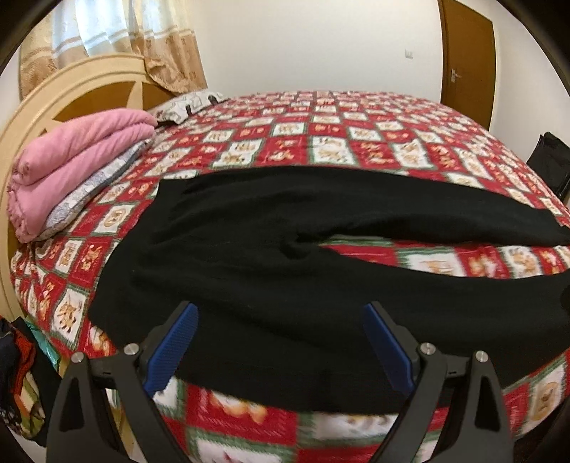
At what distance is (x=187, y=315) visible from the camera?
9.8cm

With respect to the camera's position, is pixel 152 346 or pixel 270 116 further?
pixel 270 116

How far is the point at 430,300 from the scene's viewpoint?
15.4 cm

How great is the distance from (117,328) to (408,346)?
9.73 inches

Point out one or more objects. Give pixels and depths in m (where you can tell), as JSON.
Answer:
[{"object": "cream headboard", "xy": [71, 85]}, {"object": "folded pink blanket", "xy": [70, 153]}, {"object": "red patchwork quilt", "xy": [338, 135], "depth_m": 0.456}]

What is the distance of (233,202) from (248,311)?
14.5cm

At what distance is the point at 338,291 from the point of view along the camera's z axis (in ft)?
0.58

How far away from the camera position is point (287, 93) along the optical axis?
1080mm

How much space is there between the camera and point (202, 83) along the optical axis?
1.36 meters

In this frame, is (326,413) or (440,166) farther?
(440,166)

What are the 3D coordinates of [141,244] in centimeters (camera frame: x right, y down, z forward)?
(-17.1, 0.2, 23.5)

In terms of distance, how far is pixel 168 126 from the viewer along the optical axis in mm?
776

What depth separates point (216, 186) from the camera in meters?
0.31

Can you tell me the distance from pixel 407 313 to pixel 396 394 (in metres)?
0.07

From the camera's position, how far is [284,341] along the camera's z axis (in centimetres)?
15.9

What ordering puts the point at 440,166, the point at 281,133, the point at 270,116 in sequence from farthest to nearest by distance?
the point at 270,116 → the point at 281,133 → the point at 440,166

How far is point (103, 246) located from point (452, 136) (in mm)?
894

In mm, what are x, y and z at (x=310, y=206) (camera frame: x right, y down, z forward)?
(37, -43, 252)
